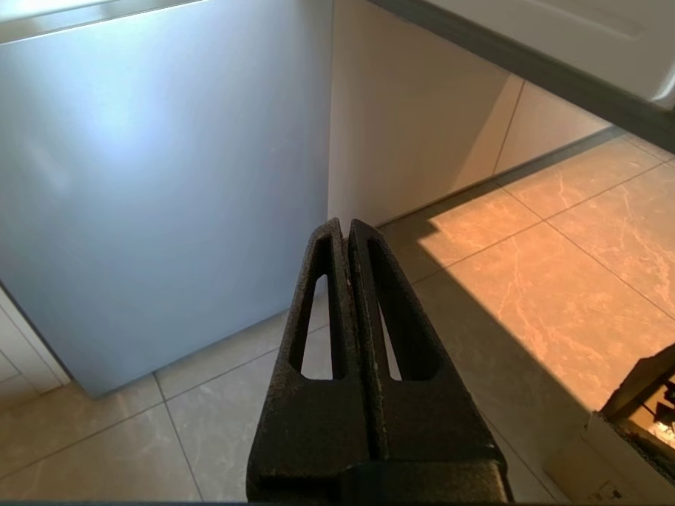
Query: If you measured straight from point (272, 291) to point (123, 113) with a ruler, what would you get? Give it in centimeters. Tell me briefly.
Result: Approximately 55.5 centimetres.
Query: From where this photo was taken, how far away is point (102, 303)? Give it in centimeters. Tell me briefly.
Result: Its depth is about 86.0 centimetres.
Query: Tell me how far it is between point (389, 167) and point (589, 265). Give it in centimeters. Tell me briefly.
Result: About 62.9 centimetres, straight-line.
